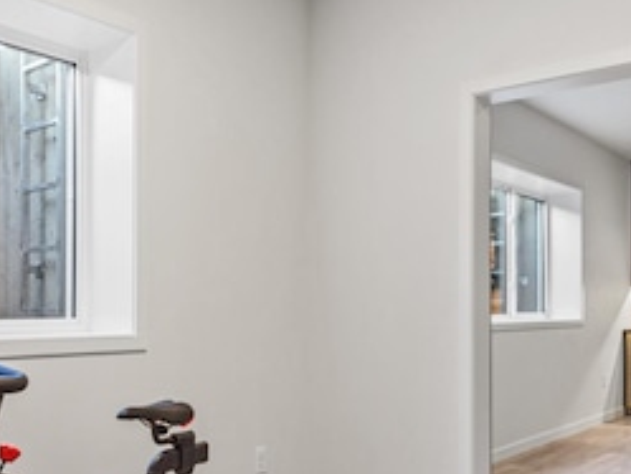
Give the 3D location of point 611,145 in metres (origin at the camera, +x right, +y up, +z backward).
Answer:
(2.73, 0.83, -7.26)

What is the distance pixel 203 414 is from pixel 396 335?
914 millimetres

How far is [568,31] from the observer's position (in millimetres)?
3034

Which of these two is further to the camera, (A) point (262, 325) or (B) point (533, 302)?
(B) point (533, 302)

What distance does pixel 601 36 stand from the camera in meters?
2.94

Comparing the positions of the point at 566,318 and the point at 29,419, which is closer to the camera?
the point at 29,419

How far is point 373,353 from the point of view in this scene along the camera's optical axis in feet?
11.5

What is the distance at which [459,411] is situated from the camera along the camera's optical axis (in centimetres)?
321

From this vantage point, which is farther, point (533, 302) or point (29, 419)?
point (533, 302)

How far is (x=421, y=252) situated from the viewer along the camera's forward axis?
3378 mm

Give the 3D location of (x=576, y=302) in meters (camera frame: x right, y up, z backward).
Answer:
(2.28, -0.59, -6.81)

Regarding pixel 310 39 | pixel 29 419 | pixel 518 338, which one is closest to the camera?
pixel 29 419

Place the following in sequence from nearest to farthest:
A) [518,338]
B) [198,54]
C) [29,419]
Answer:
1. [29,419]
2. [198,54]
3. [518,338]

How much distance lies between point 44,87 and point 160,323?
105 centimetres

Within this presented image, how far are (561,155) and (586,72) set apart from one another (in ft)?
11.8

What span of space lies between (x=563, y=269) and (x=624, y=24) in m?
4.23

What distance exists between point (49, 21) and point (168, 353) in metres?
1.32

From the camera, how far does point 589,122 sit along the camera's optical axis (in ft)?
20.9

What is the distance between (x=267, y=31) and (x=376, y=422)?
186 cm

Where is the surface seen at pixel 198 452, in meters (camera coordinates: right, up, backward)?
(-0.35, -0.65, -2.29)

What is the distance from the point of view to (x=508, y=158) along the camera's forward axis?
18.3ft

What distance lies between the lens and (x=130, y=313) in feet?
9.62

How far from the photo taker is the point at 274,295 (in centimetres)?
357
